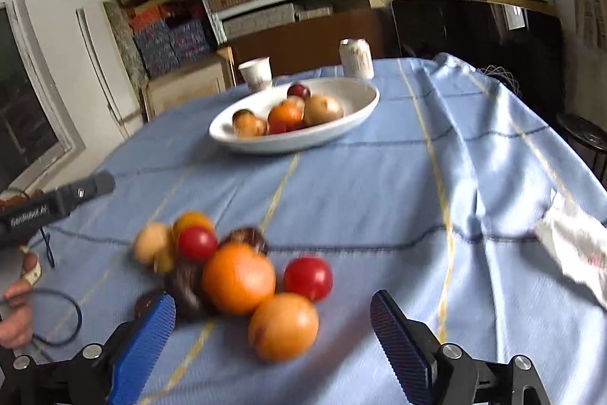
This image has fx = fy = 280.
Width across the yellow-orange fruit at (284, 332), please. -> ~4.1 cm
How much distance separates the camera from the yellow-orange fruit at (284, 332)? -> ~13.8 cm
